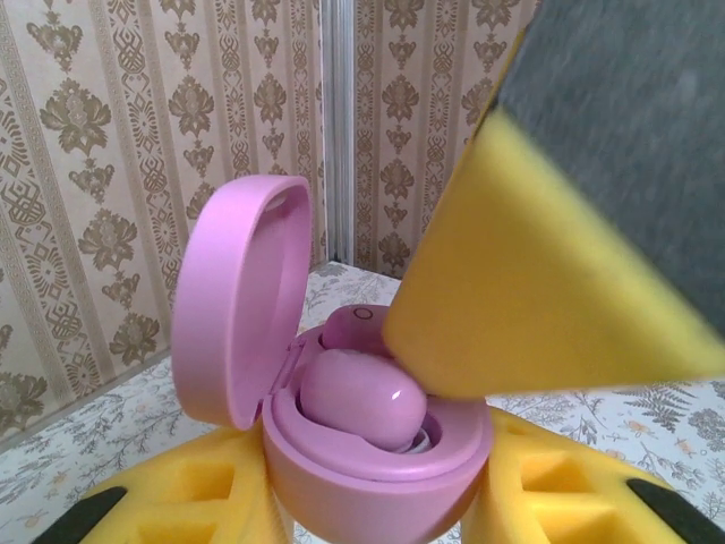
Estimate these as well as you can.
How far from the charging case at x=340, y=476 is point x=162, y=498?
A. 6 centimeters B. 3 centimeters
B
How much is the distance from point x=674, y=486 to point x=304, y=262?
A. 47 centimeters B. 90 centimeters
A
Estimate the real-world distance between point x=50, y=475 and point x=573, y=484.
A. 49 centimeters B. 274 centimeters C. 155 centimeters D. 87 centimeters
A
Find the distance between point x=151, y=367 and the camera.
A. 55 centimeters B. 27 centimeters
A
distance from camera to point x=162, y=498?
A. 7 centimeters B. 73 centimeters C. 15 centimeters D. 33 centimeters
A
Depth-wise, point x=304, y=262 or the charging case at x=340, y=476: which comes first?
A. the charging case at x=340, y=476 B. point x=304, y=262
A
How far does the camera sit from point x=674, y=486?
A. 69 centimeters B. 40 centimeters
B
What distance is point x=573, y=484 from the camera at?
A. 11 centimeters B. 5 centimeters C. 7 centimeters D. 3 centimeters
C
